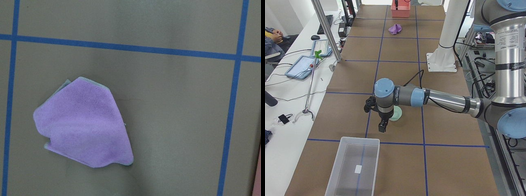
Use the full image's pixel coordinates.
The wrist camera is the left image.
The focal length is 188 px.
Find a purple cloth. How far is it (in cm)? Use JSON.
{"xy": [85, 127], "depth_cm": 28.5}
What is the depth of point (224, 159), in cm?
33.8
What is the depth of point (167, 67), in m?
0.335
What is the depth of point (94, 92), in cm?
32.8
